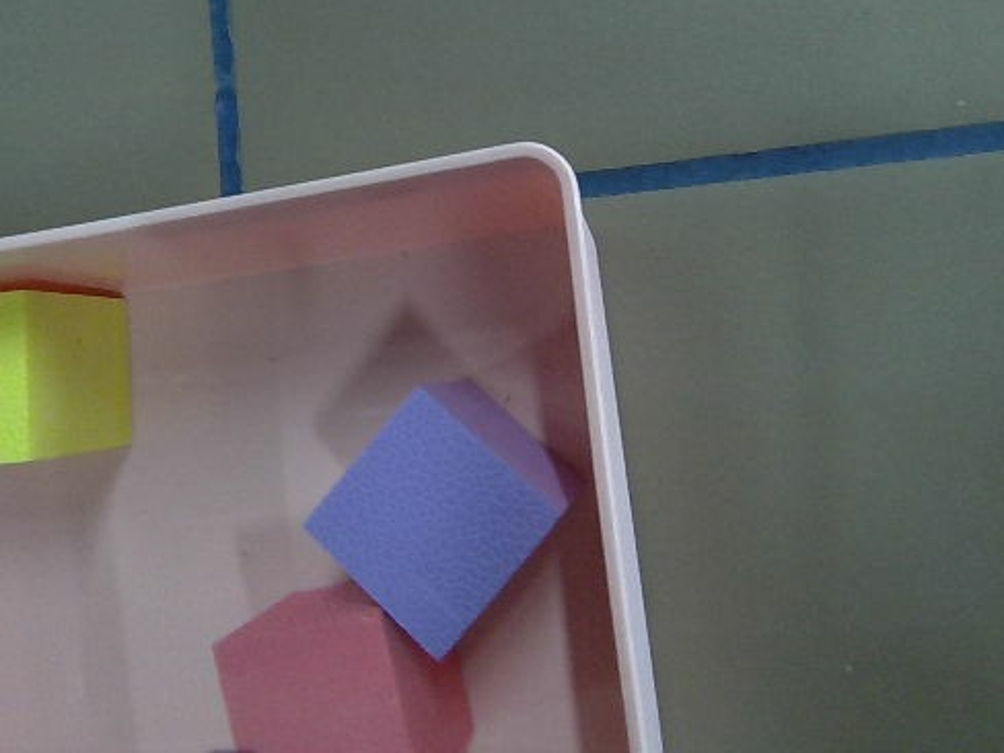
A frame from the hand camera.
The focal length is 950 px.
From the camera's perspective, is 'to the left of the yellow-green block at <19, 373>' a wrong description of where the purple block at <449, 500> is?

yes

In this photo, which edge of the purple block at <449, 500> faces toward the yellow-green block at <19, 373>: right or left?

left

